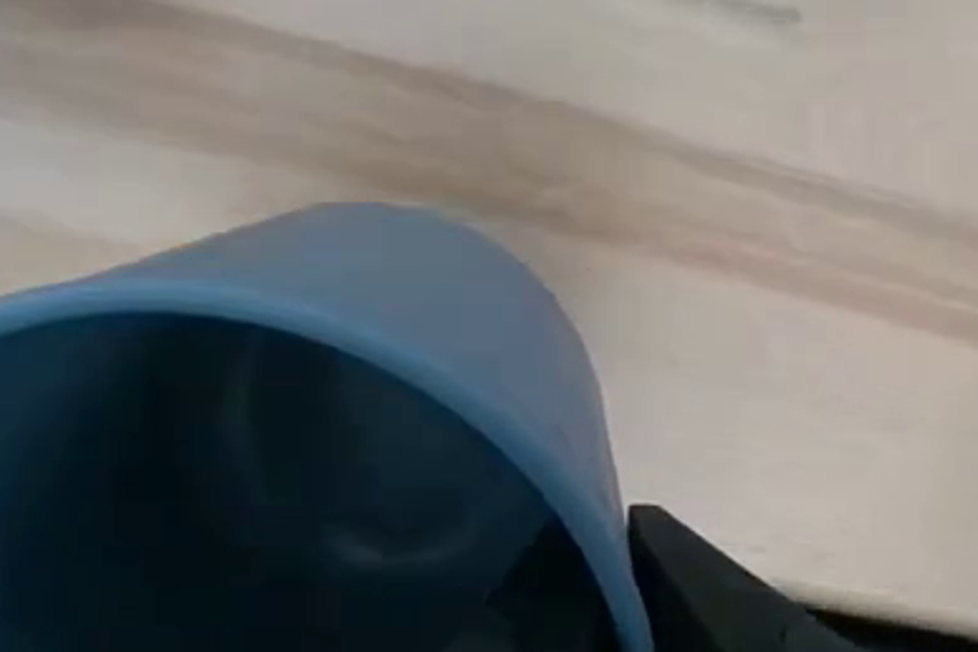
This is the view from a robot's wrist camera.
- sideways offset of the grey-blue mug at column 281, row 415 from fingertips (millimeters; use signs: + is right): -59
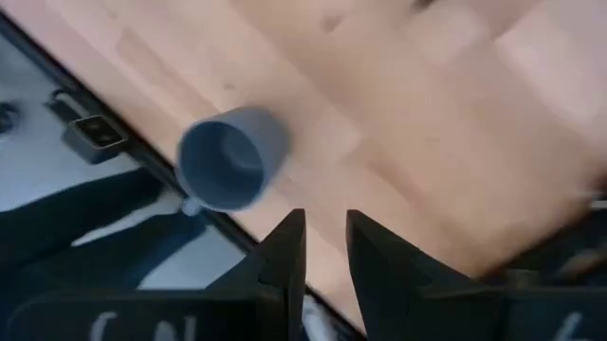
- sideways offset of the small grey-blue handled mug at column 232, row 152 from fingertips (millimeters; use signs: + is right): -91
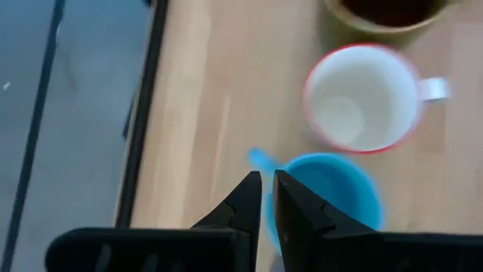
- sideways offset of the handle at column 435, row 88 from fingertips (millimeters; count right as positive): 134
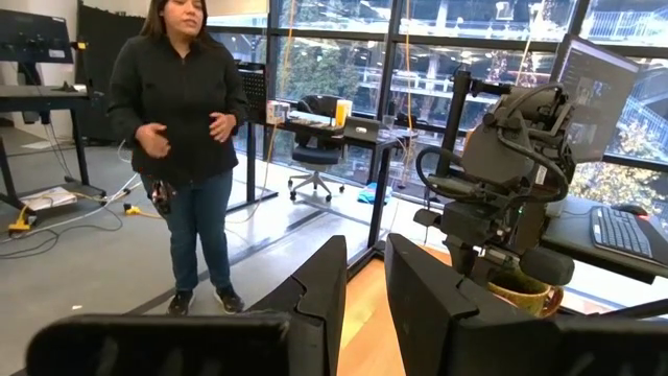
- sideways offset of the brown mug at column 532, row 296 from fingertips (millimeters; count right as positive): 234
